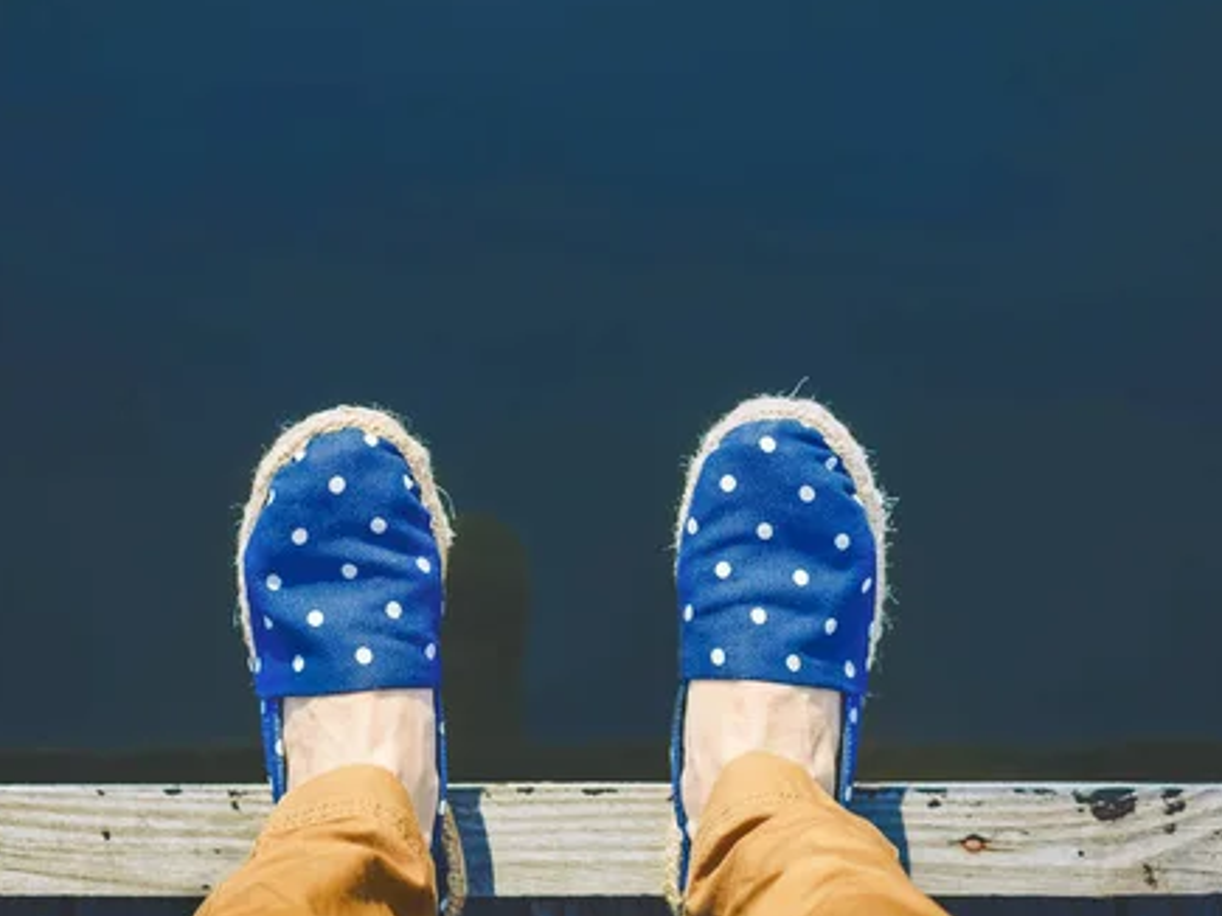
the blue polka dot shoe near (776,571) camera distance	73.0 centimetres
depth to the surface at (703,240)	79.9 centimetres
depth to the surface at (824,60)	80.3 centimetres
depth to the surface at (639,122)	80.1 centimetres
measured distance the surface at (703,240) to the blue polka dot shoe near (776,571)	17.2 centimetres
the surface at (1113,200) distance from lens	79.7 centimetres
